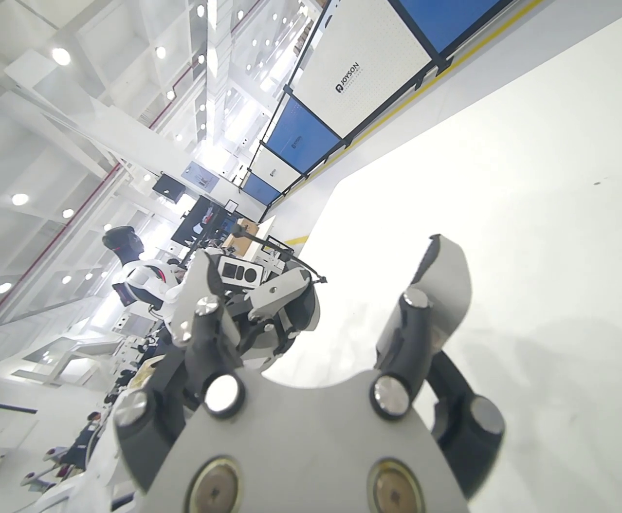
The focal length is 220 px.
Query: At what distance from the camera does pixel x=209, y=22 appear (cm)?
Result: 358.0
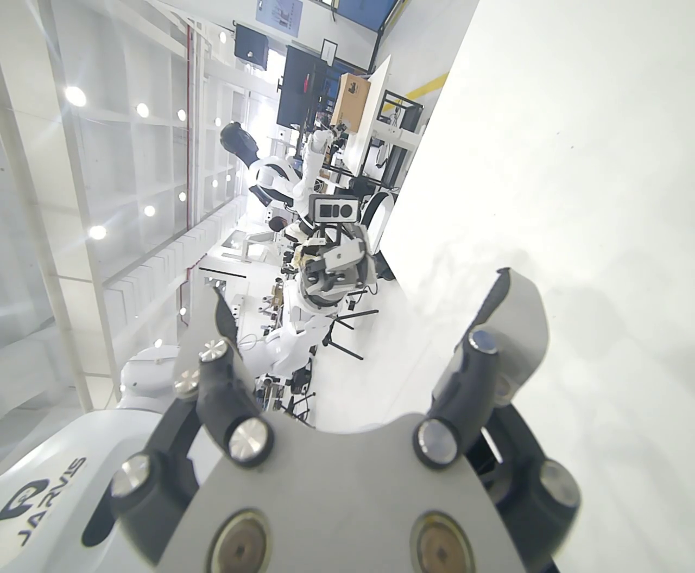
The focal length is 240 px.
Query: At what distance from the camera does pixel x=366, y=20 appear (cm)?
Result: 363.1
